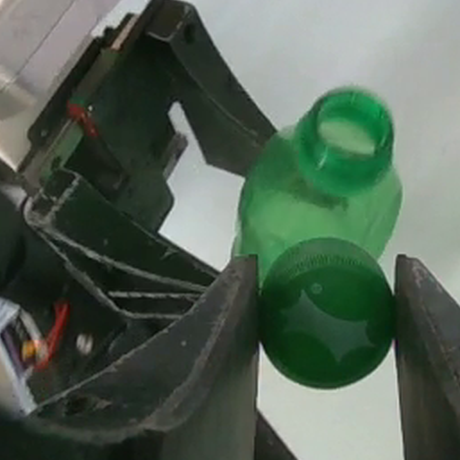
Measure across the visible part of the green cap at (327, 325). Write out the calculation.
Physical size ~ 2.9 cm
Opposite edges: (327, 238), (327, 387)
Size in pixels = 387 - 238 = 149 px
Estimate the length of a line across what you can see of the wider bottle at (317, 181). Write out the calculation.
Physical size ~ 4.5 cm
Opposite edges: (240, 198), (392, 166)
Size in pixels = sqrt((392 - 240)**2 + (198 - 166)**2) = 155 px
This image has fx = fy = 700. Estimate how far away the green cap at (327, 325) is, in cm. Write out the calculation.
Distance = focal length * physical size / size in pixels = 700 * 2.9 / 149 = 13.6 cm
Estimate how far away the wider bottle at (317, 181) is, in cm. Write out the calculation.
Distance = focal length * physical size / size in pixels = 700 * 4.5 / 155 = 20.3 cm
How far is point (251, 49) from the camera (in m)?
0.684
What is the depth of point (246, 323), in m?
0.103
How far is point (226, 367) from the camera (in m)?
0.086
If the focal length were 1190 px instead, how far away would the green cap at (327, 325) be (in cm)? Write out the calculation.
Distance = focal length * physical size / size in pixels = 1190 * 2.9 / 149 = 23.2 cm
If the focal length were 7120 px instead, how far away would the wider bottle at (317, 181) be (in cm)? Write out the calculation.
Distance = focal length * physical size / size in pixels = 7120 * 4.5 / 155 = 206.7 cm
